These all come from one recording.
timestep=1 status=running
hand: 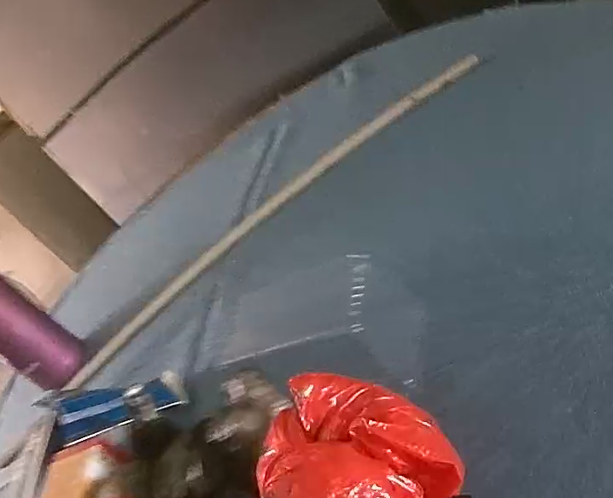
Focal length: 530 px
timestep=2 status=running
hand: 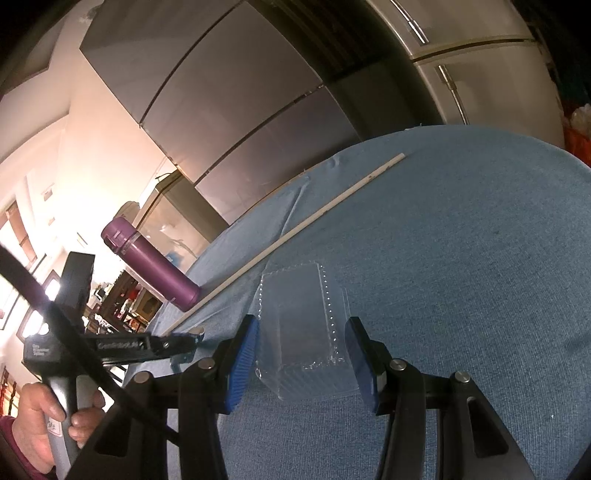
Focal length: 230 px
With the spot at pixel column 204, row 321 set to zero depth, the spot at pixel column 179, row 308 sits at 65 millimetres.
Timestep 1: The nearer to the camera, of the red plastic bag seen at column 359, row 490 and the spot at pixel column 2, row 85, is the red plastic bag seen at column 359, row 490.
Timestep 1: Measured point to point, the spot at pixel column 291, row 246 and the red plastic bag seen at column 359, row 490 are 256 millimetres apart.
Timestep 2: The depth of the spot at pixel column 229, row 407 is 65 millimetres.
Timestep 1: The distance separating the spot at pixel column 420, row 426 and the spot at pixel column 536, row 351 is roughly 90 millimetres.
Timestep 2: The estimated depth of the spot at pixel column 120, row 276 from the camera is 1872 millimetres.
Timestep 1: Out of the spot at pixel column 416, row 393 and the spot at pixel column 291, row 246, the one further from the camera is the spot at pixel column 291, row 246.
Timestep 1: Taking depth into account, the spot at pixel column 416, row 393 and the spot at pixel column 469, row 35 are 390 millimetres apart.
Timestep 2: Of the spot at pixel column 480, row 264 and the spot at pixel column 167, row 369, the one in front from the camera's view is the spot at pixel column 480, row 264.
